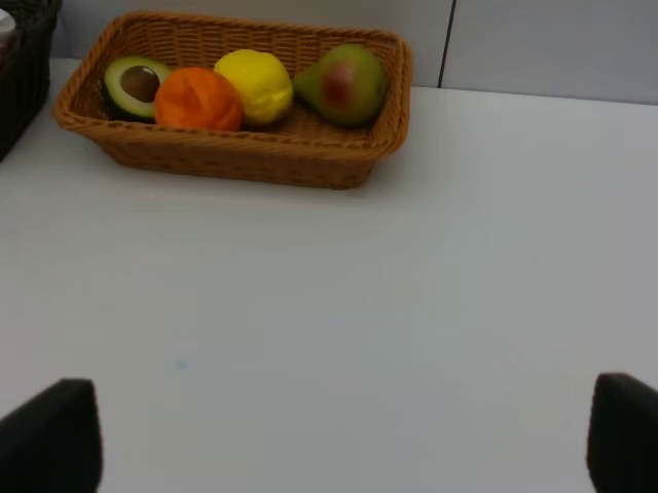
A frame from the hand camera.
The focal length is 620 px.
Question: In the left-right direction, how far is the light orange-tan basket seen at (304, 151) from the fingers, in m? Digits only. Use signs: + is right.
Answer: -0.020

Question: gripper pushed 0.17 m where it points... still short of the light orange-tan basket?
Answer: Yes

